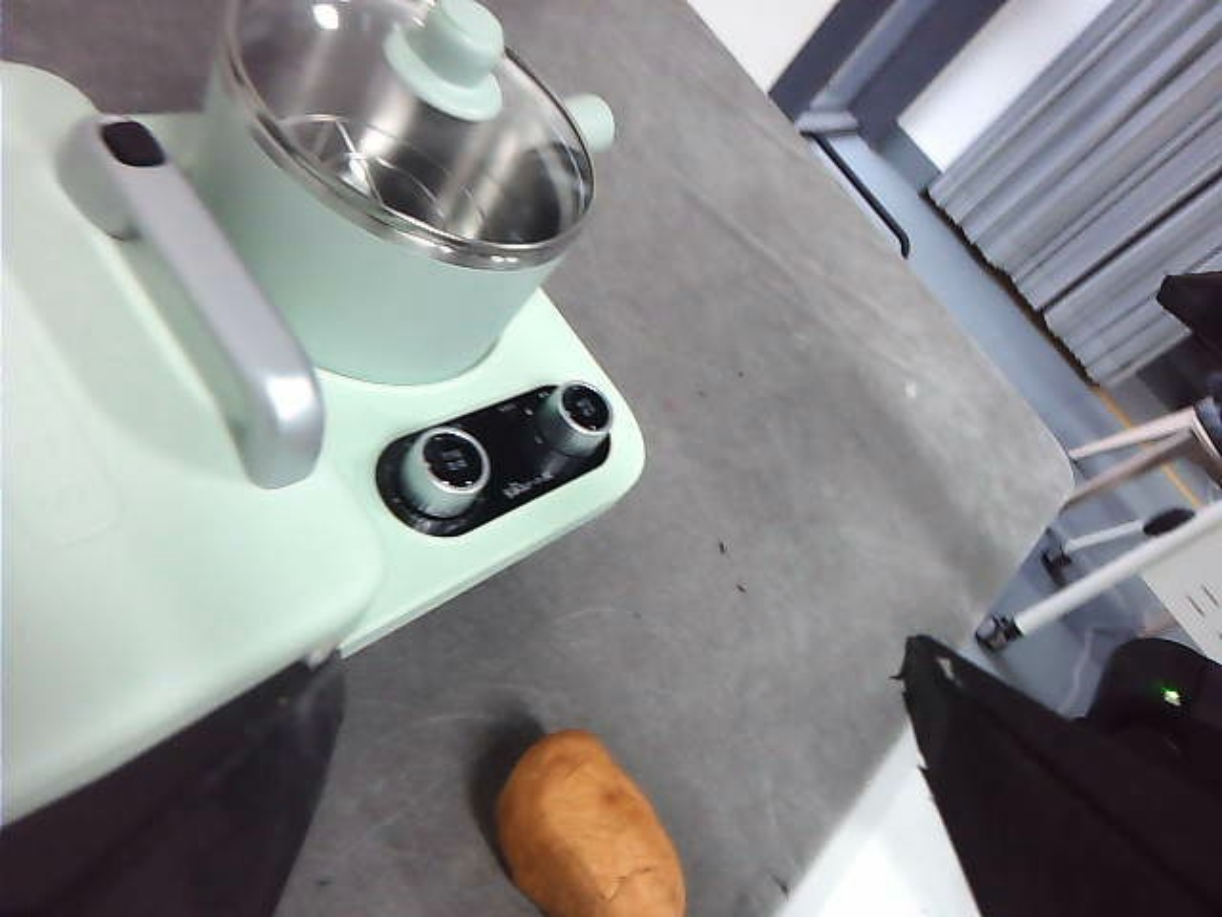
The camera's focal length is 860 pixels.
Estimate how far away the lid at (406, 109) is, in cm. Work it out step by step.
Actual size ~ 15.5 cm
Opposite edges: (225, 34), (592, 186)
Size in the image = sqrt((592 - 225)**2 + (186 - 34)**2) = 397 px
Depth = focal length * actual size / size in the image = 860 * 15.5 / 397 = 33.6 cm
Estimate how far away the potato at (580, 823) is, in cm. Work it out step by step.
Actual size ~ 6.6 cm
Opposite edges: (497, 823), (659, 823)
Size in the image = 659 - 497 = 162 px
Depth = focal length * actual size / size in the image = 860 * 6.6 / 162 = 35.0 cm
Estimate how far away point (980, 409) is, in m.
0.83
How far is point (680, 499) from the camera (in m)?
0.53
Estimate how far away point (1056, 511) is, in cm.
79.7
